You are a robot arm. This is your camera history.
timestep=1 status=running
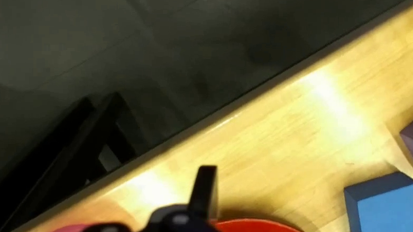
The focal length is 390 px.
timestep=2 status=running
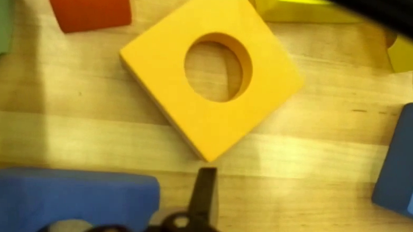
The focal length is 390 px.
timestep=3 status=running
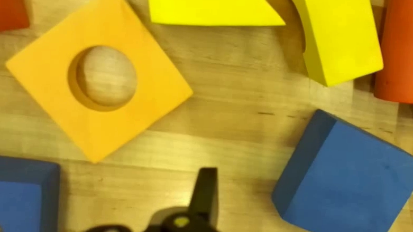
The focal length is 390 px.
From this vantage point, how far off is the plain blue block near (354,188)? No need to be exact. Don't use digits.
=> twenty-five centimetres
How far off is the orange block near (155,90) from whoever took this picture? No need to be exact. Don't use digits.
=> twenty-four centimetres
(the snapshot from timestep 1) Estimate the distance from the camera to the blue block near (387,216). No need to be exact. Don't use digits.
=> forty-one centimetres
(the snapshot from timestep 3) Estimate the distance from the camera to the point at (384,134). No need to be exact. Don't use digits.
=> twenty-eight centimetres
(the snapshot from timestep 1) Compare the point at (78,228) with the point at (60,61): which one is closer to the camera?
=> the point at (78,228)
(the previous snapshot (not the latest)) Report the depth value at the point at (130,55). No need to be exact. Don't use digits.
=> twenty-one centimetres
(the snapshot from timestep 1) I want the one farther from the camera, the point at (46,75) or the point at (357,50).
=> the point at (46,75)
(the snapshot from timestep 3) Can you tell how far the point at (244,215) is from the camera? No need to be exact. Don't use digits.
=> twenty-nine centimetres
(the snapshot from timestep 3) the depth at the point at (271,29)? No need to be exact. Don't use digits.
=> twenty-six centimetres
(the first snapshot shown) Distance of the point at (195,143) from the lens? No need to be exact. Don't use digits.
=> forty-three centimetres
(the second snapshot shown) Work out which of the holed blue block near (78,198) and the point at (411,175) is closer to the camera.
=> the holed blue block near (78,198)
